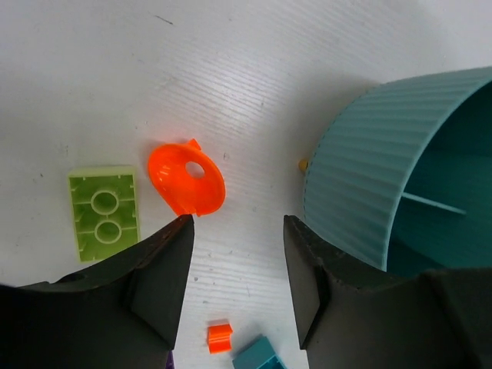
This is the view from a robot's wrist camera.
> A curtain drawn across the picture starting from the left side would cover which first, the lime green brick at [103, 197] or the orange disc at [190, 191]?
the lime green brick
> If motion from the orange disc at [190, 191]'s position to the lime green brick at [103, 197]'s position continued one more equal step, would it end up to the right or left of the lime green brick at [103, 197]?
left
